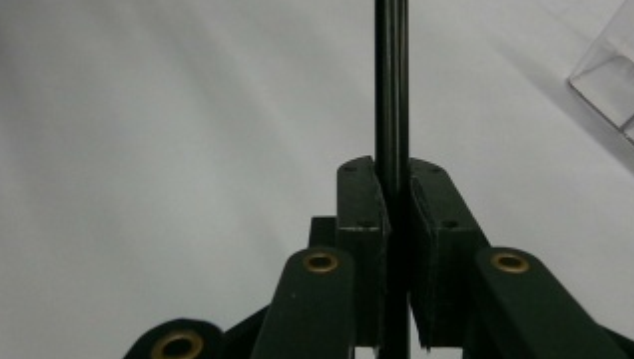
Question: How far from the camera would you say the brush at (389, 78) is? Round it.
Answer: approx. 8 cm

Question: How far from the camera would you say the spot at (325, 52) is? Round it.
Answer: approx. 25 cm

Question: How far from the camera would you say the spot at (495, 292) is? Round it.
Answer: approx. 6 cm

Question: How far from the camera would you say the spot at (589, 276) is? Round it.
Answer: approx. 18 cm

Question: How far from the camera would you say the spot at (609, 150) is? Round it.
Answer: approx. 22 cm

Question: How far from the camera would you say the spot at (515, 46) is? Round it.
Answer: approx. 26 cm

